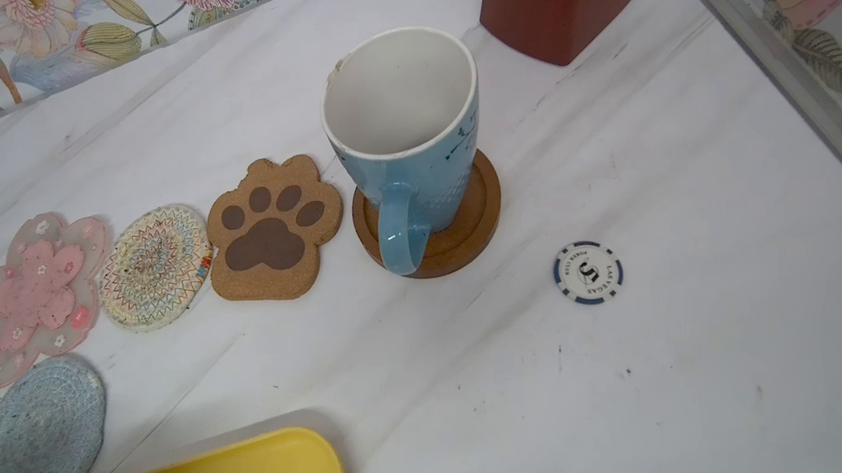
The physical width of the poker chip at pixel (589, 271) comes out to 4.1cm.
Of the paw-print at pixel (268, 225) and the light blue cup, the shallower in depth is the light blue cup.
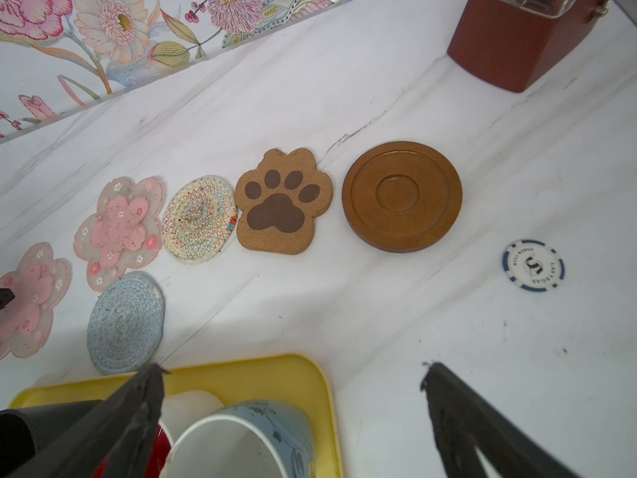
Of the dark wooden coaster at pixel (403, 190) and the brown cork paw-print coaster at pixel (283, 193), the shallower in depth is the dark wooden coaster.
